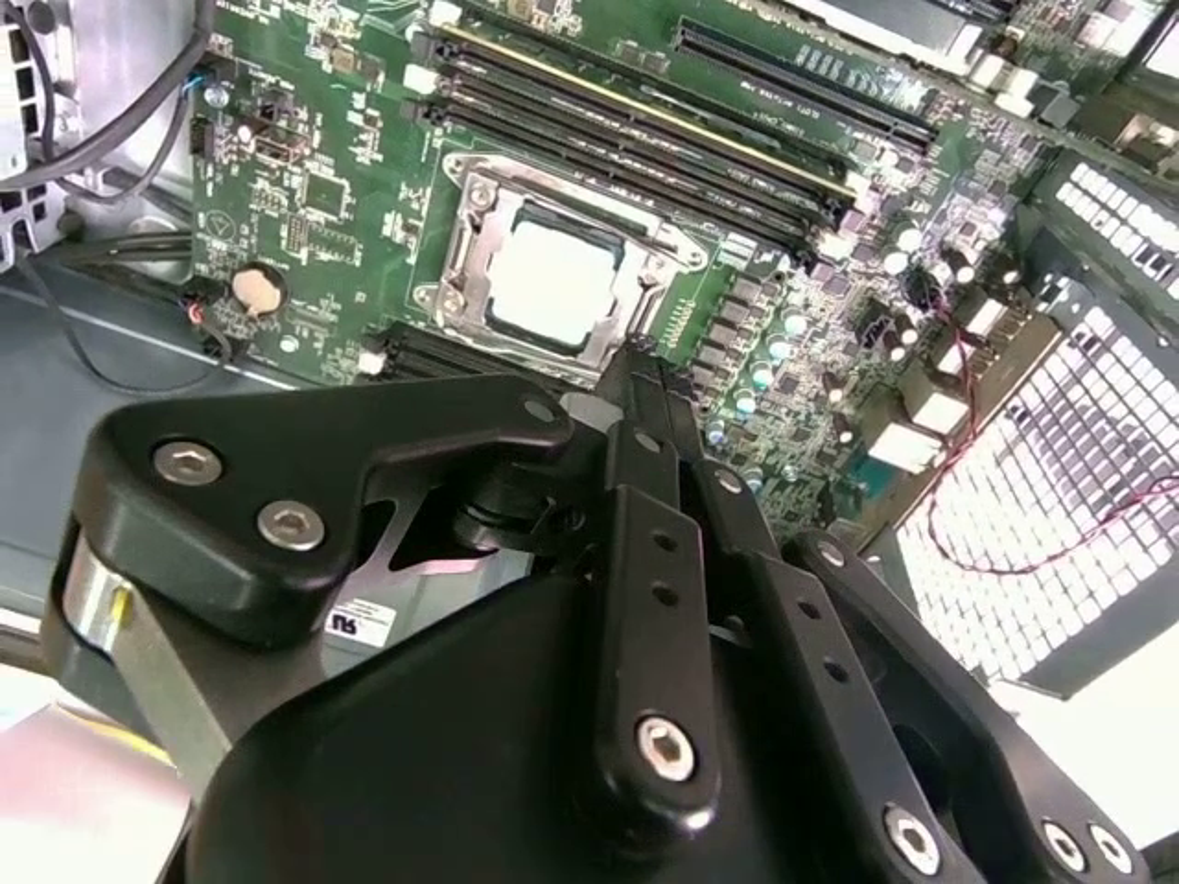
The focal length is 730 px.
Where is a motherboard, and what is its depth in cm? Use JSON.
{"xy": [770, 188], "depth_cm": 25.3}
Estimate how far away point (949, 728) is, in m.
0.091
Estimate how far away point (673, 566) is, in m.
0.087
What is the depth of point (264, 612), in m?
0.068
